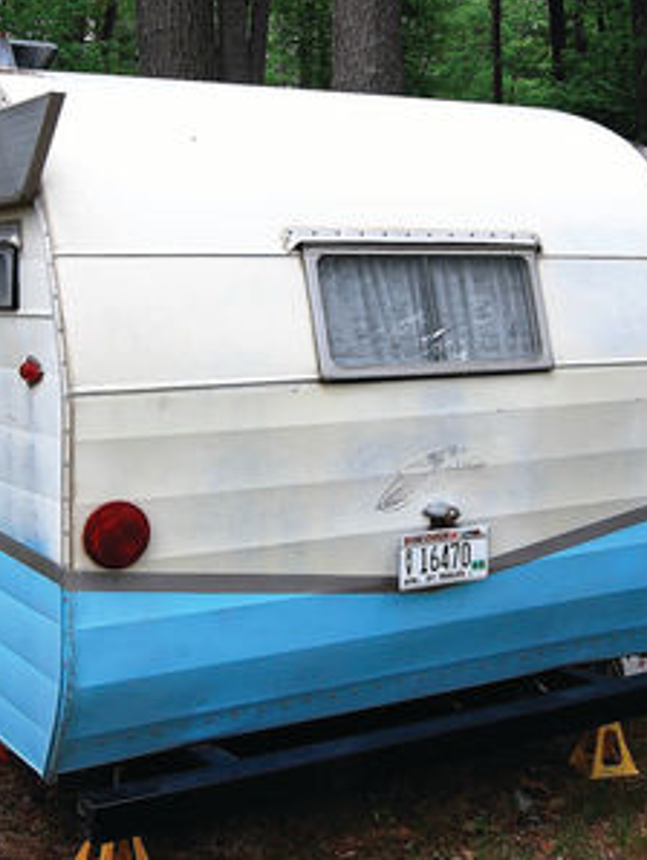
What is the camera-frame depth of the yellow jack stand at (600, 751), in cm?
459.8
